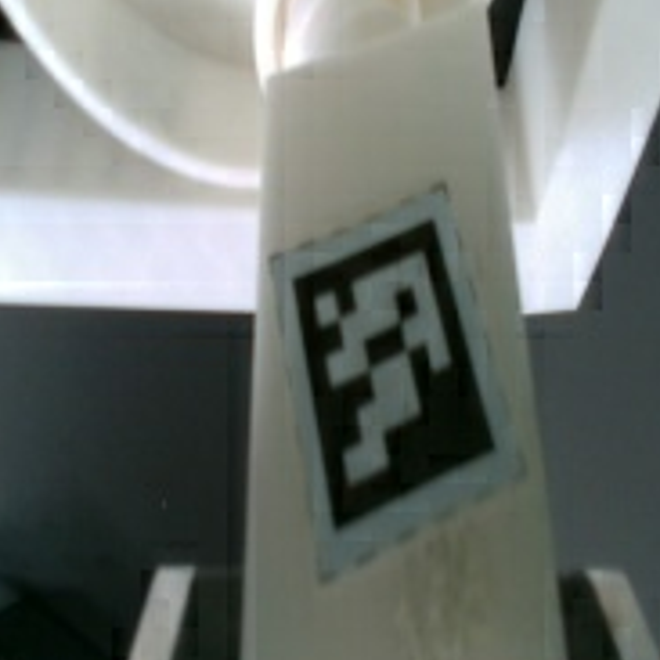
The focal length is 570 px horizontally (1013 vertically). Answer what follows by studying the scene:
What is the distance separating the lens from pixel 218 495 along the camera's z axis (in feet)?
0.784

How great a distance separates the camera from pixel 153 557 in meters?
0.258

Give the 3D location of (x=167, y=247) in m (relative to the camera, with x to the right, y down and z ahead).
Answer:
(-0.037, -0.011, 0.131)

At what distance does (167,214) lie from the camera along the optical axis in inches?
5.00

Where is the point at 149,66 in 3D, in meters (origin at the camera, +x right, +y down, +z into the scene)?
(-0.035, -0.029, 0.113)

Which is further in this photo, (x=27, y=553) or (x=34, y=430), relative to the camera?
(x=27, y=553)

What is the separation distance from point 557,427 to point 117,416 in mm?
172

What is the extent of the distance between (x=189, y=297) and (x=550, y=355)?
137mm

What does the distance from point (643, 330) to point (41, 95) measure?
20.0 centimetres

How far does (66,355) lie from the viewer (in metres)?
0.194

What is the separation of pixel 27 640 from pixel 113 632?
0.127ft

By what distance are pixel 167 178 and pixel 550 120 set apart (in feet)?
0.287

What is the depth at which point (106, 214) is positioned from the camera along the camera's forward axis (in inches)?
4.95

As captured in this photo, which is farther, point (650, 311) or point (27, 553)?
point (27, 553)

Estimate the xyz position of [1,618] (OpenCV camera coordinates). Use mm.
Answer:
(-149, 74, 267)

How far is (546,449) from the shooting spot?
24.0 centimetres

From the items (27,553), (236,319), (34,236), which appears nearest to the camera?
(34,236)

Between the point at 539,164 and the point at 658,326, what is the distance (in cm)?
10.4

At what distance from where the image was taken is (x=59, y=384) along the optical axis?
0.200 metres

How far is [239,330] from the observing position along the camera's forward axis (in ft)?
0.635

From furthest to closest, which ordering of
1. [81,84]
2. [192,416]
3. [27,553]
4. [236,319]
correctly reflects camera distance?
[27,553], [192,416], [236,319], [81,84]

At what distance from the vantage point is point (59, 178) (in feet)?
0.410

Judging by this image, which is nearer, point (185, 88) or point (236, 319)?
point (185, 88)
